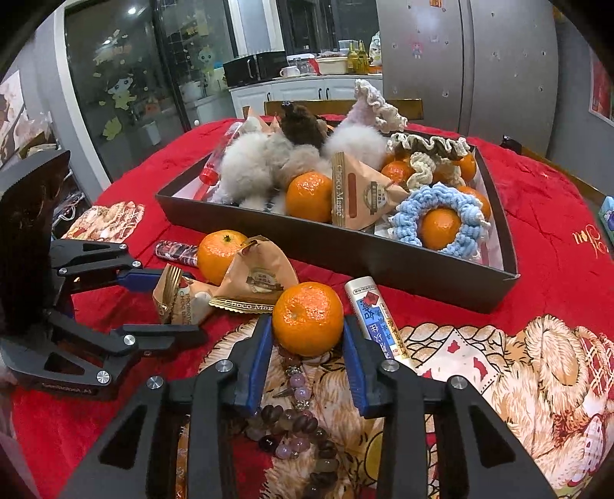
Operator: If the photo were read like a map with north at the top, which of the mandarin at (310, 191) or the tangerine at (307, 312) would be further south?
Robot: the tangerine
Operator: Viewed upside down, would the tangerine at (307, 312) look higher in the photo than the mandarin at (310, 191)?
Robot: yes
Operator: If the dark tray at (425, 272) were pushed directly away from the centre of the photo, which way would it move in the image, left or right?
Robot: right
